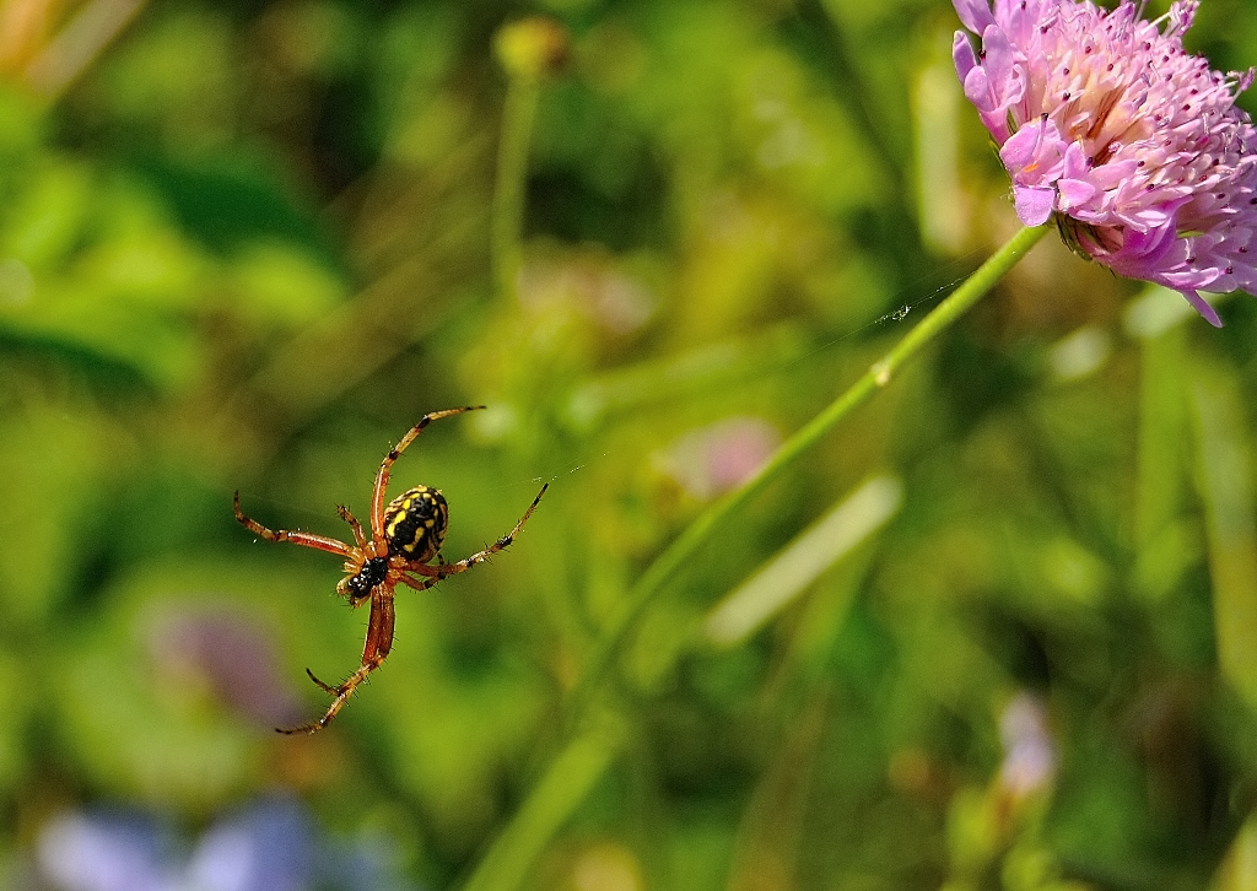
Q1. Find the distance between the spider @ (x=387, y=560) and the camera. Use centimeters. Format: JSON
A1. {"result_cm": 18.3}

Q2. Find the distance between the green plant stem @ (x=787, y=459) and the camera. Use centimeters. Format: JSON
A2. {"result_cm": 14.6}

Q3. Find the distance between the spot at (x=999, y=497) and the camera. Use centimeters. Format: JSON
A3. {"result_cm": 24.9}

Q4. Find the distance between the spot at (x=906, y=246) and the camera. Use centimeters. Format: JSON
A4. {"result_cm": 22.0}

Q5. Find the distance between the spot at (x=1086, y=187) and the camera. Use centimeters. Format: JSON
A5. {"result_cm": 13.9}

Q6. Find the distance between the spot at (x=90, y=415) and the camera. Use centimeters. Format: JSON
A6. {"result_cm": 26.2}

